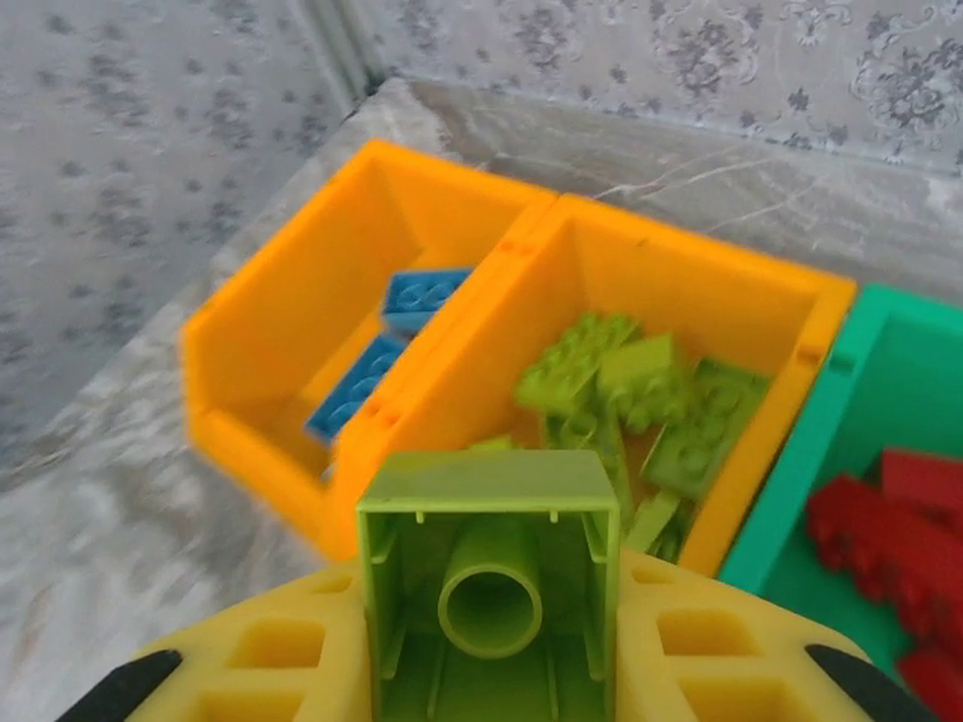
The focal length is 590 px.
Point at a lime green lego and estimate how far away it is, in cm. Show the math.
Position in the image: (489, 548)
Endpoints: (366, 585), (616, 585)
Apparent size = 616 - 366 = 250 px
Actual size ≈ 3.0 cm
Depth = focal length * actual size / apparent size = 590 * 3.0 / 250 = 7.1 cm
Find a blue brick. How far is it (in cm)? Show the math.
Position in the image: (379, 357)
Endpoints: (317, 434), (394, 338)
Apparent size = sqrt((394 - 317)^2 + (434 - 338)^2) = 123 px
Actual size ≈ 6.1 cm
Depth = focal length * actual size / apparent size = 590 * 6.1 / 123 = 29.3 cm
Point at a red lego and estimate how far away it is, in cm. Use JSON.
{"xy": [905, 560], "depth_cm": 18.0}
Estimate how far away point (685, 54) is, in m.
0.357
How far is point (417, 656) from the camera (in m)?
0.080
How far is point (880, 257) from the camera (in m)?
0.288
